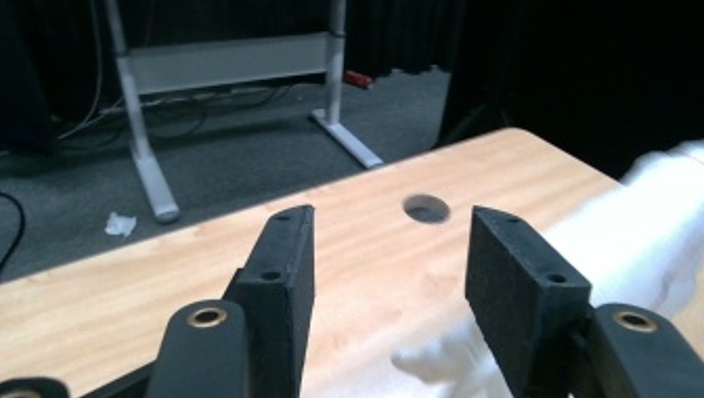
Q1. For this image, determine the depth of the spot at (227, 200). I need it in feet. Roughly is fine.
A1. about 5ft

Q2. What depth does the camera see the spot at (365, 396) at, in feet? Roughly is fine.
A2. about 1ft

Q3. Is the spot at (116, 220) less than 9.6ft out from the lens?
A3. yes

